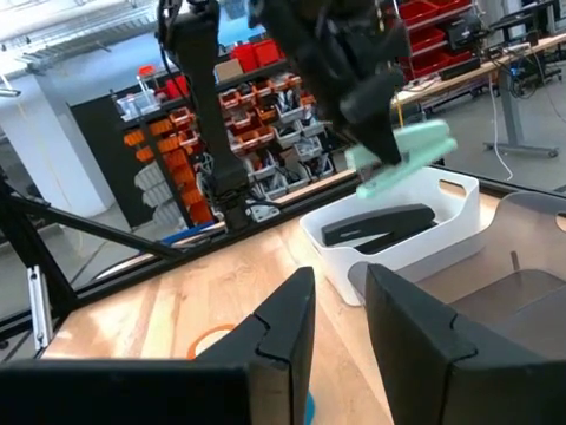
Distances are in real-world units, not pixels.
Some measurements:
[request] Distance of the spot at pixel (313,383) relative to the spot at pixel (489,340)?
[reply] Estimated: 0.31 m.
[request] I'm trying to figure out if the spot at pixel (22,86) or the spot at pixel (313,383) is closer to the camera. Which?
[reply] Pretty sure it's the spot at pixel (313,383).
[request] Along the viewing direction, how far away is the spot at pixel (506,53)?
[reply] It's 2.64 m away.
